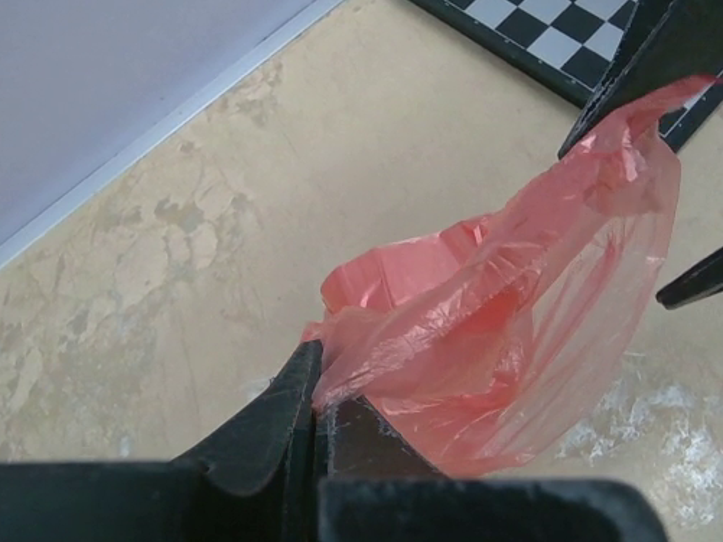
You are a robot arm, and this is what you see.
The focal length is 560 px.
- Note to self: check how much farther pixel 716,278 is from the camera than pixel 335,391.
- about 5.6 centimeters
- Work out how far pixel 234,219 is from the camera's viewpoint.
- about 49.3 centimeters
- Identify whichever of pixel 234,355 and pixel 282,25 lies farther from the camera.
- pixel 282,25
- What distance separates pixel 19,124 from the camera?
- about 45.9 centimeters
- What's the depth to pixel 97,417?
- about 44.0 centimeters
